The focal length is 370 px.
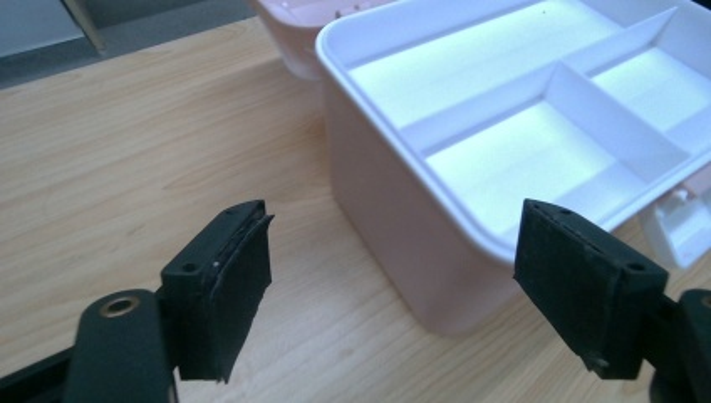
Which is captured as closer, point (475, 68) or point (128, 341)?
point (128, 341)

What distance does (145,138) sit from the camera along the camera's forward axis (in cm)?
31.2

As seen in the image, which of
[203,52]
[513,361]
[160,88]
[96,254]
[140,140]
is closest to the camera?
[513,361]

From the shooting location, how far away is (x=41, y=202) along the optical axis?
276 millimetres

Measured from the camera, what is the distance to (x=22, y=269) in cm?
24.8

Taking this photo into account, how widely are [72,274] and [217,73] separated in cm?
21.8

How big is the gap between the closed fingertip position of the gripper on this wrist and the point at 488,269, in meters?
0.054

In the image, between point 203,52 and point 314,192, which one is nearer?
point 314,192

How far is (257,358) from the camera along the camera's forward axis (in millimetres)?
225

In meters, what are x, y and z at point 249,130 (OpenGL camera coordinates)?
(-0.095, 0.064, -0.323)

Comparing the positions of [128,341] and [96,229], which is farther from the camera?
[96,229]

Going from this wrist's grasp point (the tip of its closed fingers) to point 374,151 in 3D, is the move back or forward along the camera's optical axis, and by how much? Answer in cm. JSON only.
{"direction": "forward", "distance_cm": 6.4}

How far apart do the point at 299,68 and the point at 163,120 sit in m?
0.162

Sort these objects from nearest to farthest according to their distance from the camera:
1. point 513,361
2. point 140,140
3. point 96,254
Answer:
1. point 513,361
2. point 96,254
3. point 140,140

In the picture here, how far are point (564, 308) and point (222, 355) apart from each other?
73 millimetres

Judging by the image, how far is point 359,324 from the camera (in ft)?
0.780

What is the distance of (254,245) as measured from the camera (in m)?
0.084

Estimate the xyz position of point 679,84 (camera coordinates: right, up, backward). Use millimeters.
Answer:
(198, 71, -221)

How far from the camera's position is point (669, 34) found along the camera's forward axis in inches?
9.08

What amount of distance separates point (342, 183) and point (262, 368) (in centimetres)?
12.7

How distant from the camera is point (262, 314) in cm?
23.9

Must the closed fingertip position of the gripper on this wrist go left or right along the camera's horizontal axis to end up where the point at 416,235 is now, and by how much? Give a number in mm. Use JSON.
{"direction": "right", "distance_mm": 20}

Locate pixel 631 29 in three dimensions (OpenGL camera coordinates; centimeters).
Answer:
(16.9, 10.5, -22.1)

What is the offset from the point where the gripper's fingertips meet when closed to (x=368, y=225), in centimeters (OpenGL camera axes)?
(-0.1, -0.8, -12.9)

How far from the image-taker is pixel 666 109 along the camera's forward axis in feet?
0.685

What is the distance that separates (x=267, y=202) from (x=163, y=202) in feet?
0.262

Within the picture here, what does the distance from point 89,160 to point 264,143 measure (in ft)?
0.467
